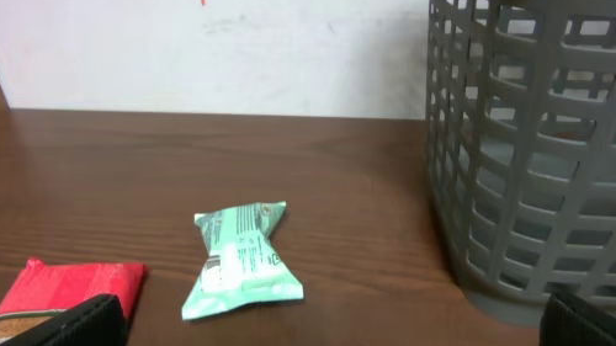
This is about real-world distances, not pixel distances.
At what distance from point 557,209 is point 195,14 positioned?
1.739ft

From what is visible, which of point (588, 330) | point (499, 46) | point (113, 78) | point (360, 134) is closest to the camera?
point (588, 330)

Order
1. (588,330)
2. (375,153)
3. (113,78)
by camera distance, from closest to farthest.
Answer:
(588,330) → (375,153) → (113,78)

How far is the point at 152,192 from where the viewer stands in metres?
0.457

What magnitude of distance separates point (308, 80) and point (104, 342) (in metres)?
0.567

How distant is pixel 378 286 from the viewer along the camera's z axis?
331 millimetres

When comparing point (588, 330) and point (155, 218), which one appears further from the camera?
point (155, 218)

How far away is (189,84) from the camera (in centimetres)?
63.8

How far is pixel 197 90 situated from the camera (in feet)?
2.104

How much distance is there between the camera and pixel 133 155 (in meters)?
0.535

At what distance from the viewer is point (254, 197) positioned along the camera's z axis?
17.62 inches

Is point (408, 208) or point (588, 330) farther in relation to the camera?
point (408, 208)

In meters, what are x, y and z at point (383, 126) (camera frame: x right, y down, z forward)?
(0.116, -0.071, 0.611)

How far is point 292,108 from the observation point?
0.641 meters

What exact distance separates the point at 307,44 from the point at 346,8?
0.076 meters

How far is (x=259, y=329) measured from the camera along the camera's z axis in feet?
0.968

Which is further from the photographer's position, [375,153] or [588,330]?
[375,153]

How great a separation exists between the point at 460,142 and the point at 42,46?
2.148 ft

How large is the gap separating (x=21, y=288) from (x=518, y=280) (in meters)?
0.353

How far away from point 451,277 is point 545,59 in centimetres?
21.1

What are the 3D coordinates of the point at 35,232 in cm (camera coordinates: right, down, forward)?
(-27.2, 5.9, 39.7)

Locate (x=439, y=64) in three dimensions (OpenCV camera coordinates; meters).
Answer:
(0.105, -0.087, 0.321)

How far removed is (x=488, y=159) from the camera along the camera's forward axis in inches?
9.24
